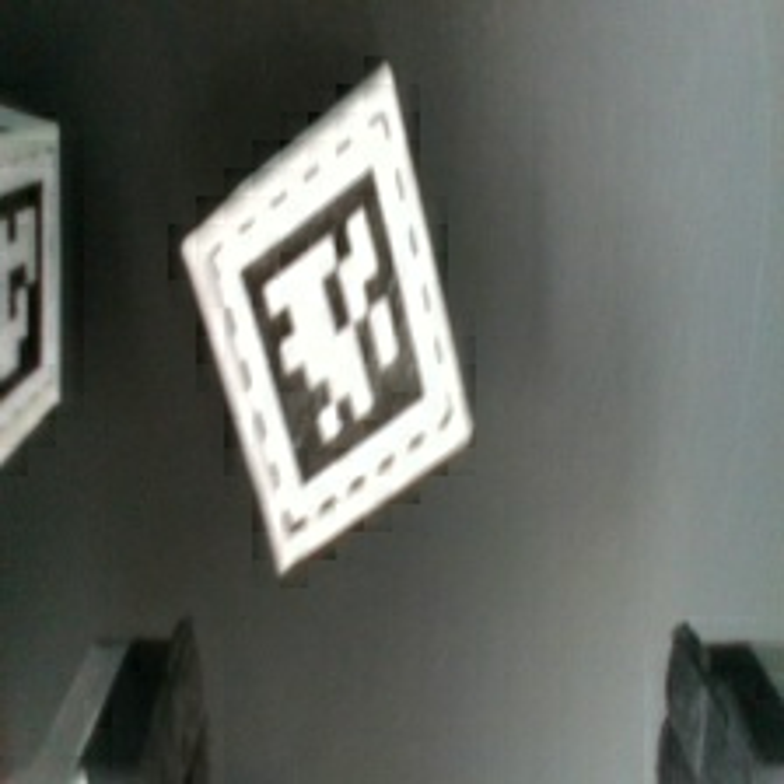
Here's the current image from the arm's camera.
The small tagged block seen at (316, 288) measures 3 centimetres across.
